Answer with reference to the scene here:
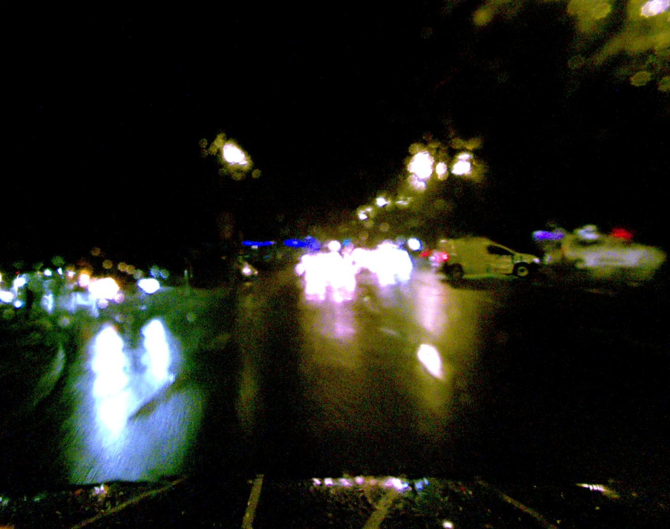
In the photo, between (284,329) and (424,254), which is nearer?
(284,329)

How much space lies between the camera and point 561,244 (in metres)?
24.0

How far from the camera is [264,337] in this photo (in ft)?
28.2

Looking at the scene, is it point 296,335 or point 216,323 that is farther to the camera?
point 216,323

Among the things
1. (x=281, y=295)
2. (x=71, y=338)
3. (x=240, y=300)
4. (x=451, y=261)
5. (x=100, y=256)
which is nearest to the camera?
(x=71, y=338)

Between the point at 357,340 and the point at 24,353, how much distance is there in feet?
19.2

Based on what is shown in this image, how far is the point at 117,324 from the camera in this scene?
35.5ft

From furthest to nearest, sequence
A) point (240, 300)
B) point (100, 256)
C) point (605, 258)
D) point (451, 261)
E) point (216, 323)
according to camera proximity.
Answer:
point (100, 256) > point (605, 258) > point (451, 261) > point (240, 300) > point (216, 323)

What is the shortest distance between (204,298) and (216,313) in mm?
3724

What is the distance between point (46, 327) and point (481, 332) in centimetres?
894

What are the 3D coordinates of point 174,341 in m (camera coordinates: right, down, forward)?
(-3.31, 1.59, 8.32)

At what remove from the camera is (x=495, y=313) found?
10.9 m

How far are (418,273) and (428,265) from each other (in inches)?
21.0

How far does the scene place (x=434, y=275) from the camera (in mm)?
20885

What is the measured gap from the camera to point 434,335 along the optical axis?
823 cm

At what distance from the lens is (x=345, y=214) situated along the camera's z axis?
1805 inches

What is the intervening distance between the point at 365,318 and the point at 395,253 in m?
40.8

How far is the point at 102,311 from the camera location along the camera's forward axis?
1143cm

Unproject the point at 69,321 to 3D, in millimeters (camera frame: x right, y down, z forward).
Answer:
(-7932, 1726, 11529)

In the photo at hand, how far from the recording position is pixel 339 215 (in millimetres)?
45854

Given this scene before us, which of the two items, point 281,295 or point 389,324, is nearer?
point 389,324

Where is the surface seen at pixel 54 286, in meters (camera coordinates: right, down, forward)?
(-20.07, 1.59, 27.47)

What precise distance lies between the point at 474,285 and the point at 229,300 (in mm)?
11740
